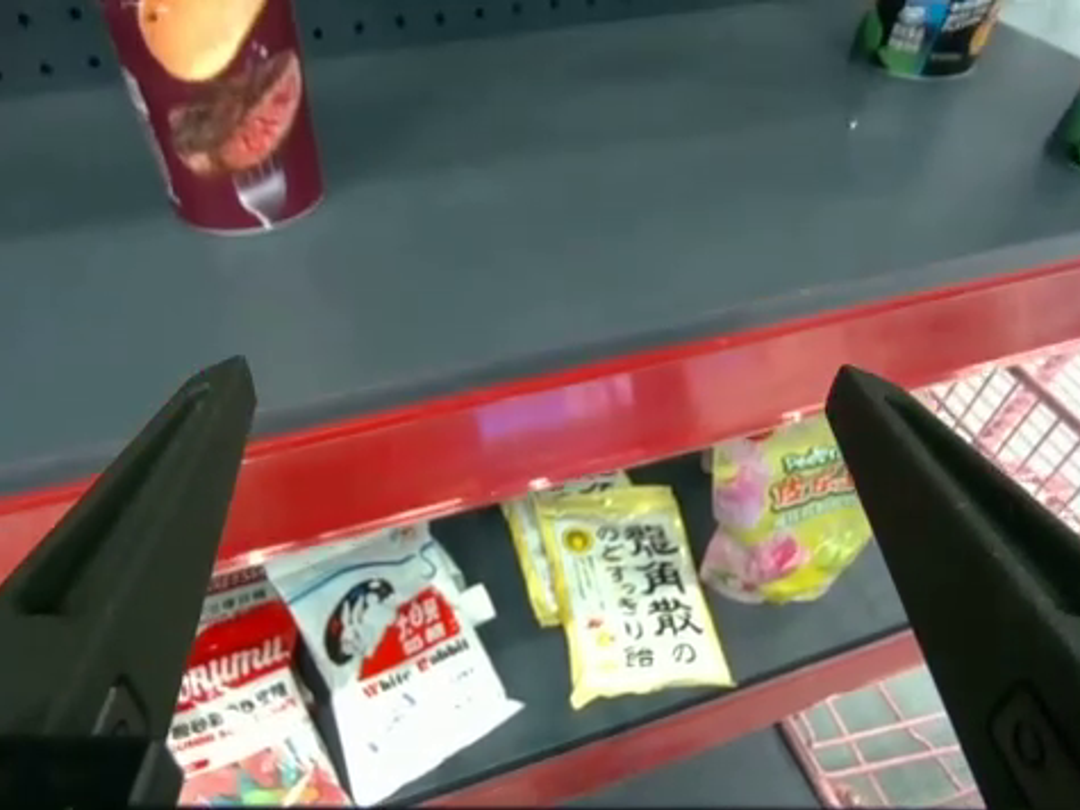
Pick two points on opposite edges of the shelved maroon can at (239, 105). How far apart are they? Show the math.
Real size ≈ 6.2 cm
Edge pixels: (144, 121), (303, 95)
Apparent size = √((303 − 144)² + (121 − 95)²) = 161 px
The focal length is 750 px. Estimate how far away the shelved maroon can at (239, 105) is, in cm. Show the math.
Depth = focal length × real size / apparent size = 750 × 6.2 / 161 = 28.9 cm
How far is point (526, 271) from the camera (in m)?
0.286
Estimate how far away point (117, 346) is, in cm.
26.2
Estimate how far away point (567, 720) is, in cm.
58.4
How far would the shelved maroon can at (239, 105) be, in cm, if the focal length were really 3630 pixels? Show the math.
Depth = focal length × real size / apparent size = 3630 × 6.2 / 161 = 139.8 cm
